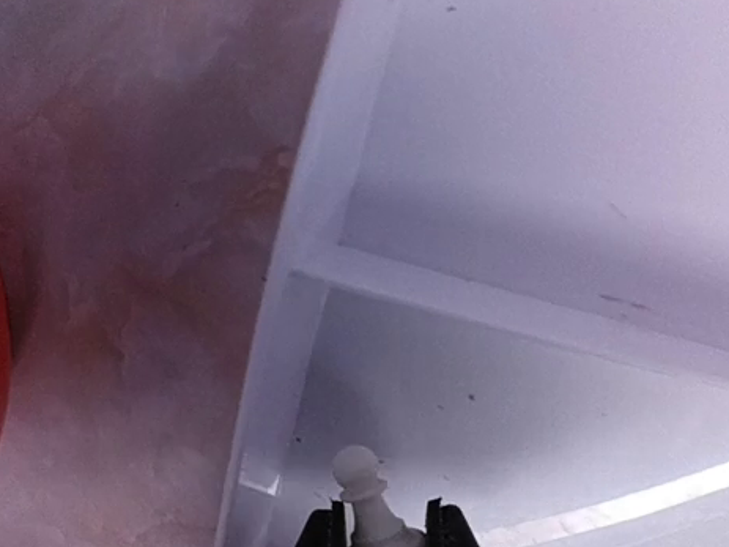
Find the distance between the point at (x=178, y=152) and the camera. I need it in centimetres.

11.1 cm

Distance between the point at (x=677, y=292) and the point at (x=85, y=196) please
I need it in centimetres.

13.0 cm

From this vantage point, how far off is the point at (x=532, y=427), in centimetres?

10.8 cm

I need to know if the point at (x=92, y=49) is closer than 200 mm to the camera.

yes

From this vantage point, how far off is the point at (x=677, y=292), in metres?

0.101 m

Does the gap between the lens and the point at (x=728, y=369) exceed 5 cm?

yes

